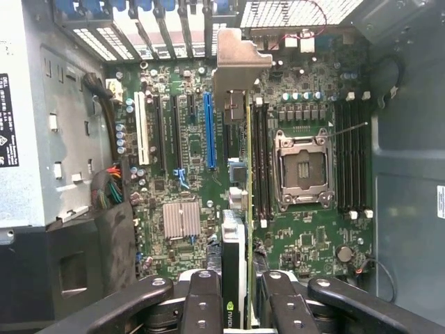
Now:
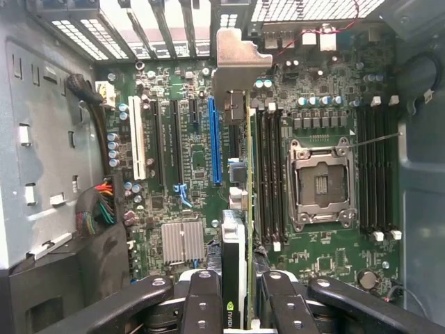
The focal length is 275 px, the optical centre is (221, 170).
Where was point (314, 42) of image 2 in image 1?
[295, 45]
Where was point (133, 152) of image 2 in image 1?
[138, 140]
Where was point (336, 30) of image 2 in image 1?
[314, 34]
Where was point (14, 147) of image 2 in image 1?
[46, 131]
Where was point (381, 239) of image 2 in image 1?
[355, 217]
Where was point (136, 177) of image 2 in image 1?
[141, 162]
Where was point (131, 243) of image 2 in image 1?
[136, 220]
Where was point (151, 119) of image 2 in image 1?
[154, 112]
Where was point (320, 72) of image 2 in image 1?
[301, 71]
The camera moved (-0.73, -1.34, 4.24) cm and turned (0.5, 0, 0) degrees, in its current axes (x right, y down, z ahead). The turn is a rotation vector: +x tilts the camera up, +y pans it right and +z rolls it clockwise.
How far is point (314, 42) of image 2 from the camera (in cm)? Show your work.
Match in image 1: (295, 45)
Lens distortion: small
With the camera's turn undone = (295, 45) rotated by (-0.5, 0, 0) degrees = (295, 48)
Disparity in x = 295 - 314 = -19 px
Pixels from centre = 295 - 221 = 74 px
Depth = (focal length × move right - pixels from centre × move ahead) / disparity = (275 × (-0.73) - 74 × 4.24) / (-19) = (-200.75 - 313.76) / (-19) = -514.51 / (-19) = 27.1 cm
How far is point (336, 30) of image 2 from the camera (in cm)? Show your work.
Match in image 1: (314, 34)
Lens distortion: small
With the camera's turn undone = (314, 34) rotated by (-0.5, 0, 0) degrees = (314, 37)
Disparity in x = 314 - 336 = -22 px
Pixels from centre = 314 - 221 = 93 px
Depth = (focal length × move right - pixels from centre × move ahead) / disparity = (275 × (-0.73) - 93 × 4.24) / (-22) = (-200.75 - 394.32) / (-22) = -595.07 / (-22) = 27.0 cm
